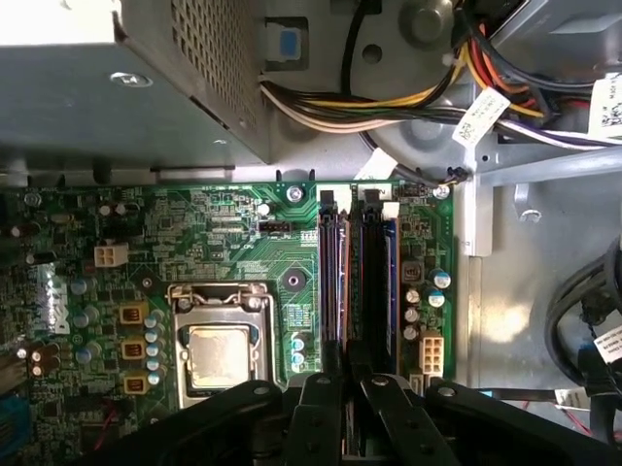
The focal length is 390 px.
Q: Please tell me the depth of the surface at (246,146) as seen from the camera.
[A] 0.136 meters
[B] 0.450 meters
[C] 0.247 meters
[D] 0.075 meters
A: A
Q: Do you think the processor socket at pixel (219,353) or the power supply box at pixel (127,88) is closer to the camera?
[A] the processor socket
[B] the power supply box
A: B
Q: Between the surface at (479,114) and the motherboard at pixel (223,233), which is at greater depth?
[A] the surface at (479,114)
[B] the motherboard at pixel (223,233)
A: B
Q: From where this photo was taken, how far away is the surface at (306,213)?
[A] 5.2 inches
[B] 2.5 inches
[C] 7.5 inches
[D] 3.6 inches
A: C
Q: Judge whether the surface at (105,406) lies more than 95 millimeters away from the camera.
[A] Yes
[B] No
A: A
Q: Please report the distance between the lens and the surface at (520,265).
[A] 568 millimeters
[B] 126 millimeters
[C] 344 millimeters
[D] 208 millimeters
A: D
